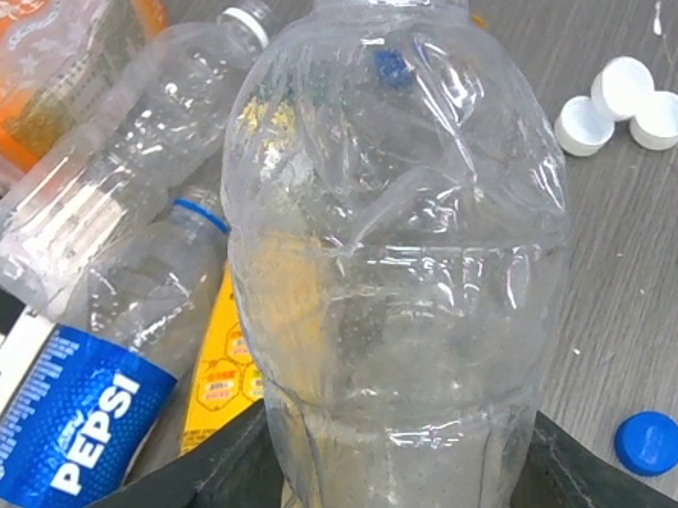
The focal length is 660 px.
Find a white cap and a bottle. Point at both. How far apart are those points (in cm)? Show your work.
White cap: pixel (582, 128), depth ≈ 36.8 cm
Bottle: pixel (122, 342), depth ≈ 29.4 cm
Offset across the image ≈ 25.5 cm
Depth offset = 36.8 − 29.4 = 7.4 cm
Distance = √(offset across the image² + depth offset²) = √(25.5² + 7.4²) = 26.6 cm
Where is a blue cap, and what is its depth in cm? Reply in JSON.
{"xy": [649, 437], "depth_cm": 31.0}
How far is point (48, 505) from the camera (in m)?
0.270
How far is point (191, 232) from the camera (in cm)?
32.7
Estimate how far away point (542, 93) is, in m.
0.393
